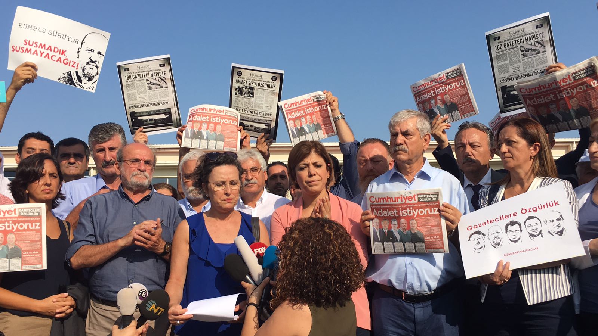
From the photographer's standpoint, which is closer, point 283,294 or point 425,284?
point 283,294

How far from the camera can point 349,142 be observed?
6027 millimetres

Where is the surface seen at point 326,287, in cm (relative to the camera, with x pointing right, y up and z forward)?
(18, -78, 341)

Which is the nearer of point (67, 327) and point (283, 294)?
point (283, 294)

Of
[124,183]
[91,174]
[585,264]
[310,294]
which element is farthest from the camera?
[91,174]

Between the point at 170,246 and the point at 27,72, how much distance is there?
294 cm

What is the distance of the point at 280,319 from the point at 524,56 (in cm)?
446

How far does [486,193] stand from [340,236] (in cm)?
174

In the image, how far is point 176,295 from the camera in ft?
13.8

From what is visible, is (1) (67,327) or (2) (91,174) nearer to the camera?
(1) (67,327)

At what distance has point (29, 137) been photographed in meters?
6.93

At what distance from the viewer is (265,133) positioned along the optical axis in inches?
272

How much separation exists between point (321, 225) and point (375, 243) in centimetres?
96

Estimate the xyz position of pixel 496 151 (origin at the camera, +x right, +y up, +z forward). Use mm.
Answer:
(2007, 169, 5336)

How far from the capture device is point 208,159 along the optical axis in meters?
4.74

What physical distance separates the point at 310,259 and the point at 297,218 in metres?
1.31

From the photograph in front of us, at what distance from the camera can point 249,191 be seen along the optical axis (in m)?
6.26

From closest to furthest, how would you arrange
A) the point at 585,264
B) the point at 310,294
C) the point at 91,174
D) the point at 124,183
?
1. the point at 310,294
2. the point at 585,264
3. the point at 124,183
4. the point at 91,174

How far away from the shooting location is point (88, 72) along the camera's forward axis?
6.48 metres

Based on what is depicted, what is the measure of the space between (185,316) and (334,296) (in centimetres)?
119

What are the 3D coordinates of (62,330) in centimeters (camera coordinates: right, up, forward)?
(-201, -138, 446)

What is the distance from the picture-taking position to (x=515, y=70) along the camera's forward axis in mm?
6125

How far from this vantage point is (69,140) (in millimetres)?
7188
